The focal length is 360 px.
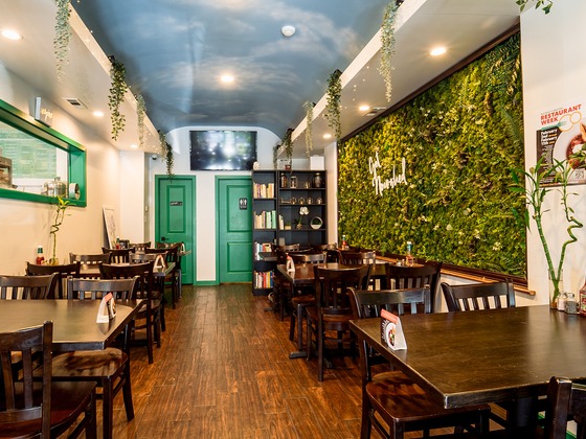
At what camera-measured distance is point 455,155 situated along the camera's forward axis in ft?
11.5

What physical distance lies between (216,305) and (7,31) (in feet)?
14.1

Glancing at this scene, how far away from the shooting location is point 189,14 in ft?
11.0

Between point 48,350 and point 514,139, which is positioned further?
point 514,139

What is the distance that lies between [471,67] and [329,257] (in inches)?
118

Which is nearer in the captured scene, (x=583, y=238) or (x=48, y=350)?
(x=48, y=350)

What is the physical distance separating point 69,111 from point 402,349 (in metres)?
4.77

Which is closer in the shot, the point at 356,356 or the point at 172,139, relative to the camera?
the point at 356,356

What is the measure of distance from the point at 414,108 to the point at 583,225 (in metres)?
2.31

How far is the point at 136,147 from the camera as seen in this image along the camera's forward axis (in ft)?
21.2

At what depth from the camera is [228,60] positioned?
436 centimetres

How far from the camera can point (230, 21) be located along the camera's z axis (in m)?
3.53

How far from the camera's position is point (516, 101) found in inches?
113

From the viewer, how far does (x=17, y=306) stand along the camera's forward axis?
208cm

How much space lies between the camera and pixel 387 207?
480 centimetres

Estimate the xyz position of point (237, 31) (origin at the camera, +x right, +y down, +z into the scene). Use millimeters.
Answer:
(-606, -1989, 3720)

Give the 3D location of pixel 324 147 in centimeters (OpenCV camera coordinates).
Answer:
(60, -141, 710)

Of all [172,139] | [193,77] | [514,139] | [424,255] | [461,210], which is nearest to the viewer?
[514,139]

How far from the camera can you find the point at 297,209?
7.17 meters

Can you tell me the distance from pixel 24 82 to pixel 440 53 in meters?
4.06

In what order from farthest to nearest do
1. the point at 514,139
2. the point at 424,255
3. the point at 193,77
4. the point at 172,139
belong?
1. the point at 172,139
2. the point at 193,77
3. the point at 424,255
4. the point at 514,139

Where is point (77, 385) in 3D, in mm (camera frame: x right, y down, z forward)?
(-1103, 849, 1718)

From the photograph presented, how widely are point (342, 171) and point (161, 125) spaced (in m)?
3.64
